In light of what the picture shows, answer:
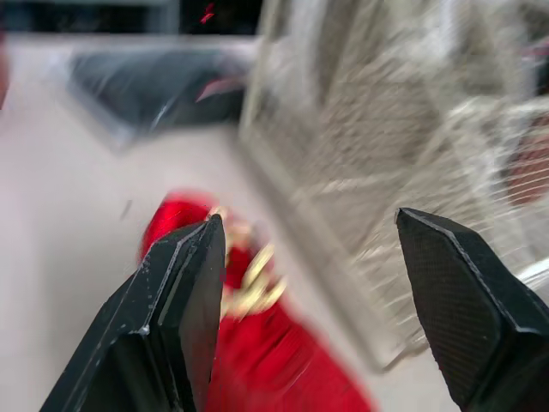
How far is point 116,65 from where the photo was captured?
13.98 inches

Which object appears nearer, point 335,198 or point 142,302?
point 142,302

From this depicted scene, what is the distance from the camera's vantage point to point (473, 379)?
64 mm

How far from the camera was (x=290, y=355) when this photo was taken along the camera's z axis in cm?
16.4

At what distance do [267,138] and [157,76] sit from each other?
0.442ft

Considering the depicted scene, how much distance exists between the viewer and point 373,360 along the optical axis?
204 millimetres

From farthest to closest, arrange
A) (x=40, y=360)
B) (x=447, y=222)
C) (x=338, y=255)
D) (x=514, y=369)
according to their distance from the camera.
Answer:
(x=338, y=255) → (x=40, y=360) → (x=447, y=222) → (x=514, y=369)

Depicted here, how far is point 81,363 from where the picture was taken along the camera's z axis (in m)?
0.06

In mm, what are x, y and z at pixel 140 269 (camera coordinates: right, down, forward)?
(-27, 13, 66)

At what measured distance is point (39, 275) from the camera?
0.19 meters

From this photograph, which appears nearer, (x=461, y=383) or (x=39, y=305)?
(x=461, y=383)

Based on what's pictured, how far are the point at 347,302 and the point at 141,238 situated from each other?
0.14 m

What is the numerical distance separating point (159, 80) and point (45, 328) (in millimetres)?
253

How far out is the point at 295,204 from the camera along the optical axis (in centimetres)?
28.1

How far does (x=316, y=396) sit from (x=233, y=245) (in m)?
0.08

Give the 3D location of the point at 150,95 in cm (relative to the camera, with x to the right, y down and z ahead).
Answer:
(-12.3, -10.2, 32.6)

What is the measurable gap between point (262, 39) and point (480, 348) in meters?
0.24

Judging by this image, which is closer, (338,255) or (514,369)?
(514,369)

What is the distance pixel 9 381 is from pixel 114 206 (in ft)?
0.39

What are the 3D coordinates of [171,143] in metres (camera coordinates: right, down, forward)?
(-0.096, -0.052, 0.304)

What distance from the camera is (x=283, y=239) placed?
25.5 centimetres

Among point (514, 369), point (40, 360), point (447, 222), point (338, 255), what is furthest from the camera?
point (338, 255)

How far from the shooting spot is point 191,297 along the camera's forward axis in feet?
0.21
